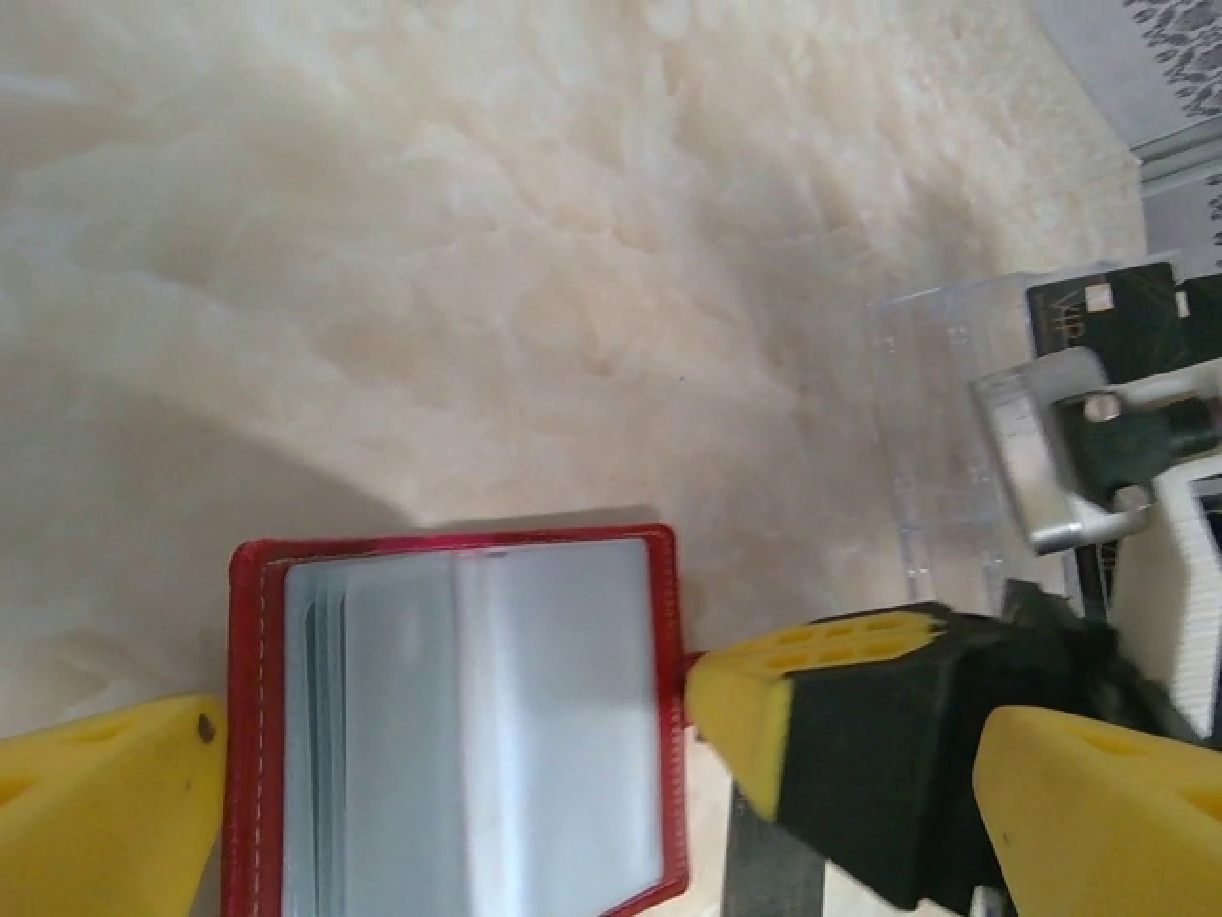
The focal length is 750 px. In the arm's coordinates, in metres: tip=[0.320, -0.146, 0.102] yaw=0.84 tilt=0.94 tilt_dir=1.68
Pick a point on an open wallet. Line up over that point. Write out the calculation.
Open wallet: at (459, 726)
Going straight down, the gripper lands at: (336, 687)
Offset right in the image ≈ 0.029 m
Offset up in the image ≈ -0.010 m
Image right, in the arm's axes = (cos(yaw), sin(yaw)) = (cos(0.84), sin(0.84)) = (0.667, 0.745)
Image up, in the arm's axes = (-sin(yaw), cos(yaw)) = (-0.745, 0.667)
Move = offset right × image right + offset up × image up = 0.029 × (0.667, 0.745) + (-0.010) × (-0.745, 0.667) = (0.027, 0.015) m
New position = tip + move = (0.320, -0.146) + (0.027, 0.015) = (0.347, -0.131) m
Length of the move = √(0.027² + 0.015²) = 0.031 m
Lined up already (within 0.02 m)? 0.031 ≥ 0.02, so no
